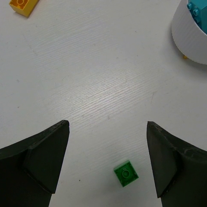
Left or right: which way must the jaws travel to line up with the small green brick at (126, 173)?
From what I can see, right.
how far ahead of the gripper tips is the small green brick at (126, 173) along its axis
Approximately 1.1 cm.
